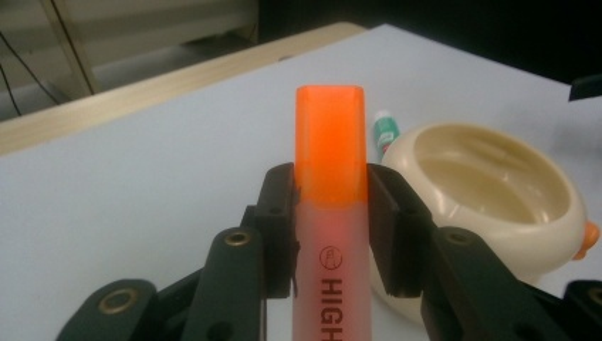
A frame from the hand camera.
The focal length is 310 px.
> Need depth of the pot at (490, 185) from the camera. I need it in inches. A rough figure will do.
~8 inches
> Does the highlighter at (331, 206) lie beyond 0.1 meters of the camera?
no
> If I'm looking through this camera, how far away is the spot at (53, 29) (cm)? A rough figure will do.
~109 centimeters
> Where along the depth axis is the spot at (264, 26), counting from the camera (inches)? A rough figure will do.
~61 inches
